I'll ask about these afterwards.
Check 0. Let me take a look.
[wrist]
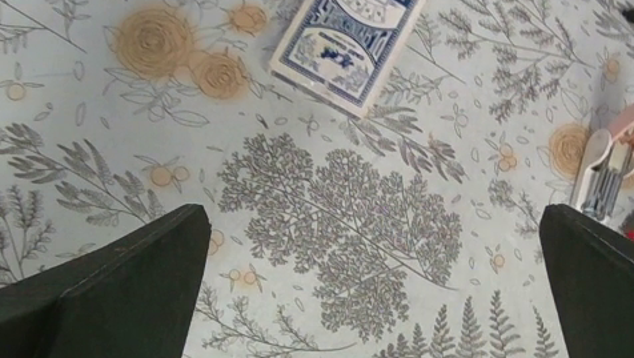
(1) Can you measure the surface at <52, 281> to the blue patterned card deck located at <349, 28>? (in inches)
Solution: Roughly 10.6 inches
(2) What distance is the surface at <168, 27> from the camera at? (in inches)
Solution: Roughly 13.5 inches
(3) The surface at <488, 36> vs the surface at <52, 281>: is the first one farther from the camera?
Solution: Yes
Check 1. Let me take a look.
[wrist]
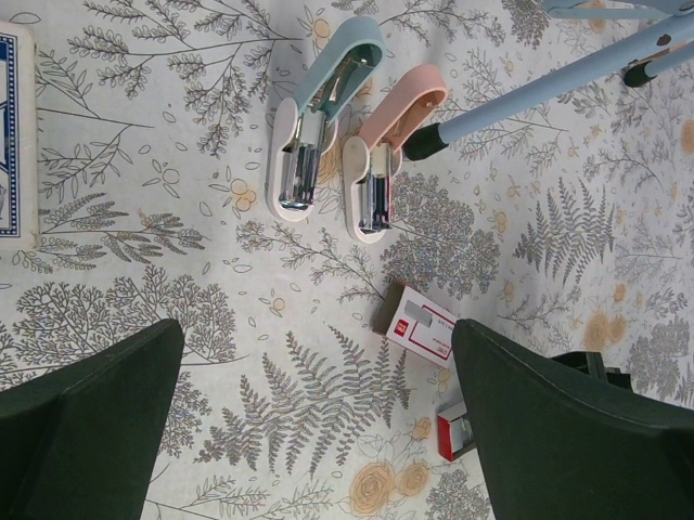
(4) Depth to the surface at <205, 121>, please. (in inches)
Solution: Roughly 9.5 inches
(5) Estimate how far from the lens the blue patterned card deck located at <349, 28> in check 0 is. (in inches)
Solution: Roughly 13.3 inches
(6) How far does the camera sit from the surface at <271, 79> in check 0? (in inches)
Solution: Roughly 13.8 inches
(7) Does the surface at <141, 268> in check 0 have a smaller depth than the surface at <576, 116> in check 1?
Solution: Yes
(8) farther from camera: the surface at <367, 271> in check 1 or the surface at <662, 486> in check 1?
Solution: The surface at <367, 271> in check 1
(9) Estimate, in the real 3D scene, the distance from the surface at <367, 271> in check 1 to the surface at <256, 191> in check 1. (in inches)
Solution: Roughly 3.7 inches
